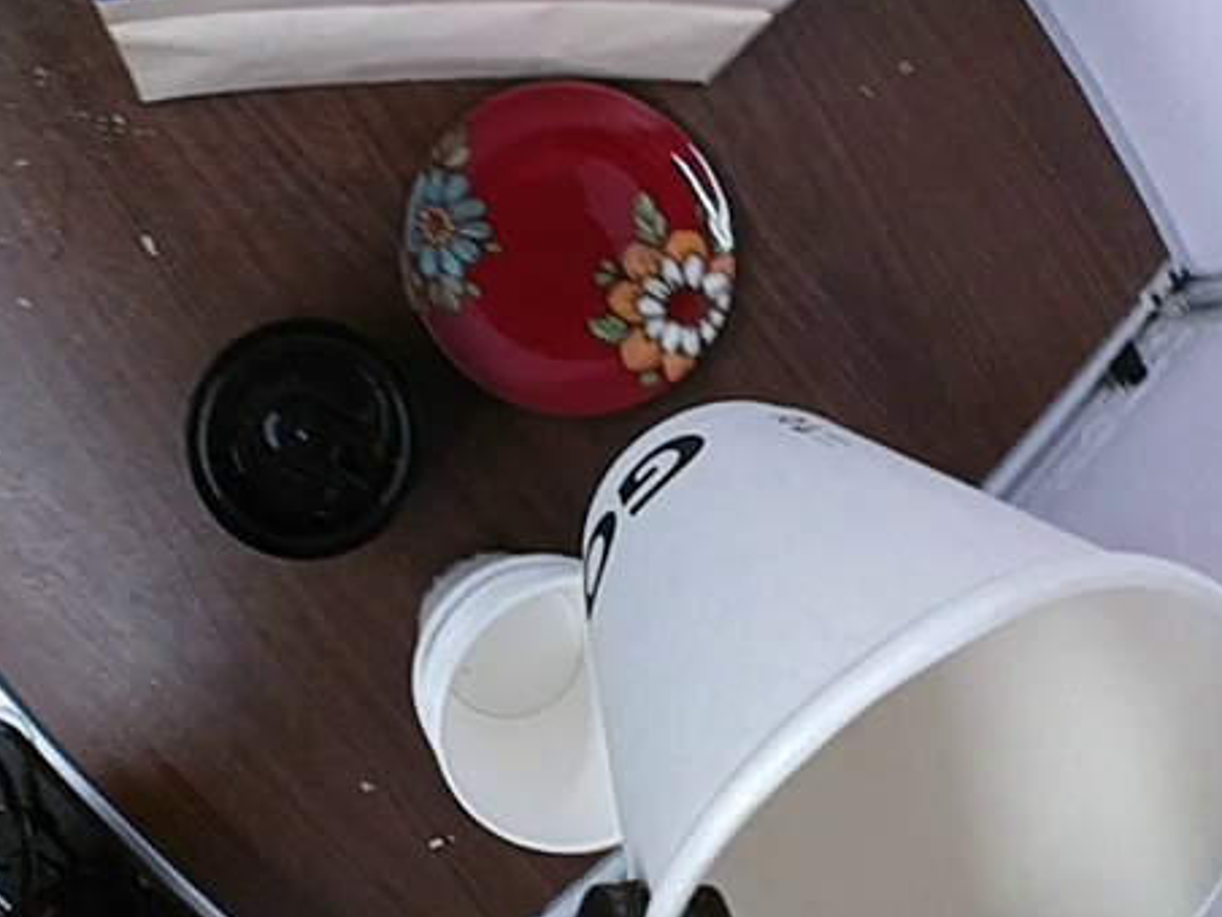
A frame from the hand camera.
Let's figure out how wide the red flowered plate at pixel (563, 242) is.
~15.5 centimetres
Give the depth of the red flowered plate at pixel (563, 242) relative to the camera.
~41.7 centimetres
